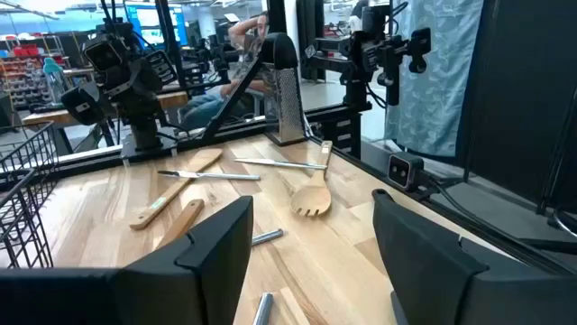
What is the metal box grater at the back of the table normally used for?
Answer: It is normally used for grating or shredding food such as cheese and vegetables.
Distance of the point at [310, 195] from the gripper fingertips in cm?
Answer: 35.3 centimetres
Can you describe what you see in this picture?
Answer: I see a wooden tabletop with wooden utensils, metal-bladed or metal-handled items and a metal grater on it, a black wire basket at the left, my dark gripper fingers in front, and robot arms and a workshop-like room behind.
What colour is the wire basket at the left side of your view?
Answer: The wire basket is black.
